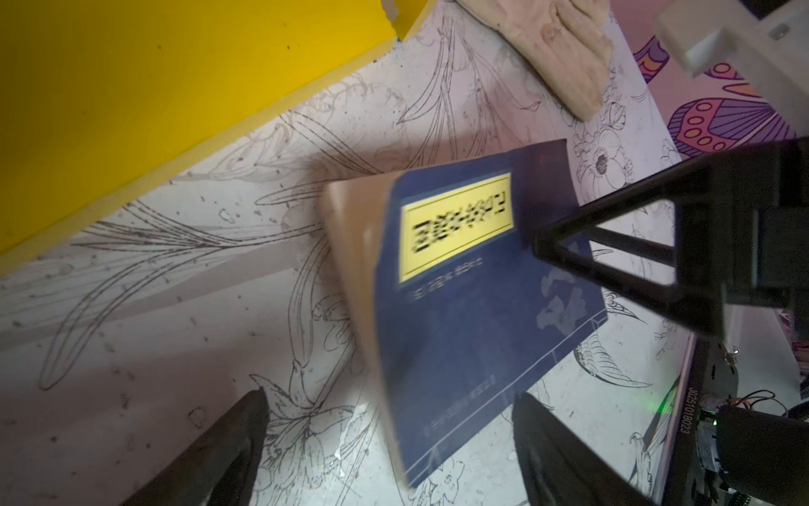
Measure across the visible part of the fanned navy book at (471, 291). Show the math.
True span ≈ 12.7 cm
Edges: (441, 165), (500, 412)
Span in the image = √((500 − 441)² + (412 − 165)²) = 254 px
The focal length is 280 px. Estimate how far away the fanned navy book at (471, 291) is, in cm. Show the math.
Depth = focal length × true span ÷ span in the image = 280 × 12.7 ÷ 254 = 14.0 cm
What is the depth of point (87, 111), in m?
0.09
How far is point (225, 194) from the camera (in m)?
0.12
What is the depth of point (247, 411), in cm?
8.1
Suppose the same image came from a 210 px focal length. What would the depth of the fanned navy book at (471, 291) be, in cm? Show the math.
Depth = focal length × true span ÷ span in the image = 210 × 12.7 ÷ 254 = 10.5 cm
